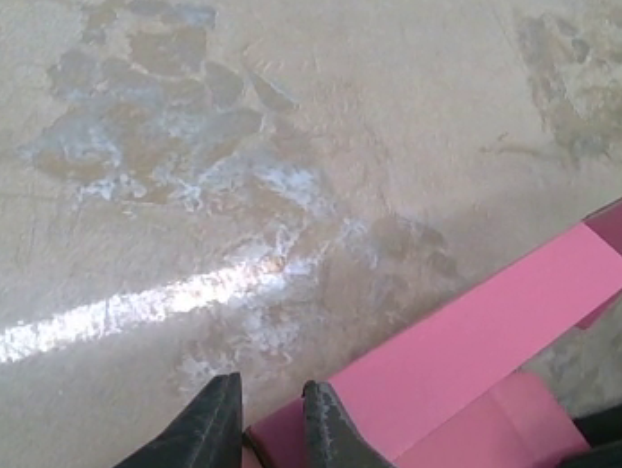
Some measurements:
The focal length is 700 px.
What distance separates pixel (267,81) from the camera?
Around 26.5 cm

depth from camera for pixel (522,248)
Around 29.9 cm

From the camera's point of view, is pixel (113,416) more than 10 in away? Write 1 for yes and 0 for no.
0

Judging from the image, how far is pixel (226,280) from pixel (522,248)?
Around 13.6 cm

